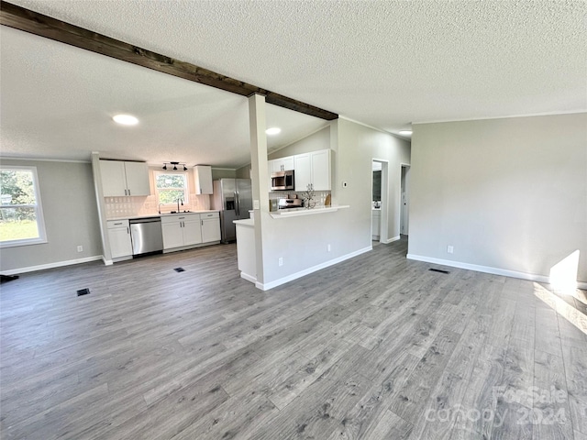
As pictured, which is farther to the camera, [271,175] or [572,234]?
[271,175]

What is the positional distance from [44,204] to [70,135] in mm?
1978

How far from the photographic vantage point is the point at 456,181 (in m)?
4.26

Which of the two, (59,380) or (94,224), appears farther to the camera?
(94,224)

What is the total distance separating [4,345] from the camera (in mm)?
2393

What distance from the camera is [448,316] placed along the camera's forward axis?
271 centimetres

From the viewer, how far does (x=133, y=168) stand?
538 centimetres

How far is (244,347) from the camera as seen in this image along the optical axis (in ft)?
7.44

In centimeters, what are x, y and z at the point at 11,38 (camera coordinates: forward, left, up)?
(194, 221, 142)

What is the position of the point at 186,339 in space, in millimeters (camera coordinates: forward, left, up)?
(2418, 1041, -1166)

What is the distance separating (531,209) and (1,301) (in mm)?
7680

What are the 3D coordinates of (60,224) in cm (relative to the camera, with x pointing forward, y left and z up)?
(500, 469, -8)

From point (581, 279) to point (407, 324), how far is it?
2.97 metres

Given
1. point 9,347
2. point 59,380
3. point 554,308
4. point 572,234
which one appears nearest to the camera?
point 59,380

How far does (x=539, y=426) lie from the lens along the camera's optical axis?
1.46 meters

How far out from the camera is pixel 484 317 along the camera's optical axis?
2.69 meters

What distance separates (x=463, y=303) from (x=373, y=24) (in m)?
3.10

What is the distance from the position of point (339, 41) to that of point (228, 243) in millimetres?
5690

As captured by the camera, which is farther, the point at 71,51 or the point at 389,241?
the point at 389,241

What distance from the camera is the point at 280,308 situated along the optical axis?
298cm

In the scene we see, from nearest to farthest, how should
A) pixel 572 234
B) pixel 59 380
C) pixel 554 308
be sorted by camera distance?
pixel 59 380
pixel 554 308
pixel 572 234

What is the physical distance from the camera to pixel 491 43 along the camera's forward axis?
6.65 ft

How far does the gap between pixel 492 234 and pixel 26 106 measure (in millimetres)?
6608
